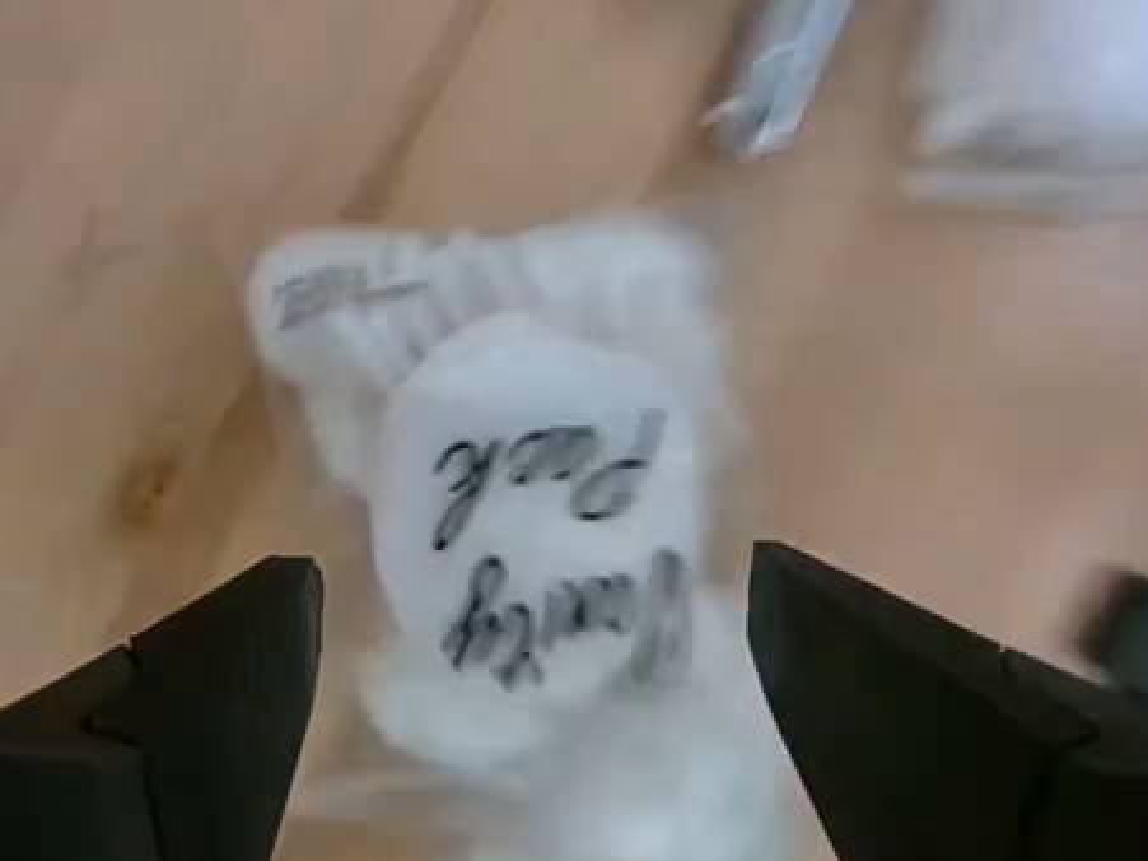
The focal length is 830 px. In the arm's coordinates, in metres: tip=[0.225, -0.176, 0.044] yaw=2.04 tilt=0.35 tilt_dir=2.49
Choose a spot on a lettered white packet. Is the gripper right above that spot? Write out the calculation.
Lettered white packet: pixel (540, 559)
Going straight down, the gripper lands at: (495, 538)
Gap right in the image: about 0.007 m
Gap up in the image: about -0.004 m
Image right, in the arm's axes = (cos(yaw), sin(yaw)) = (cos(2.04), sin(2.04)) = (-0.452, 0.892)
Image up, in the arm's axes = (-sin(yaw), cos(yaw)) = (-0.892, -0.452)
Move = gap right * image right + gap up * image up = 0.007 * (-0.452, 0.892) + (-0.004) * (-0.892, -0.452) = (0.000, 0.008) m
Goal = tip + move = (0.225, -0.176) + (0.000, 0.008) = (0.225, -0.168) m
Length of the move = sqrt(0.000^2 + 0.008^2) = 0.008 m
Lined up (within 0.02 m)? 0.008 < 0.02, so yes
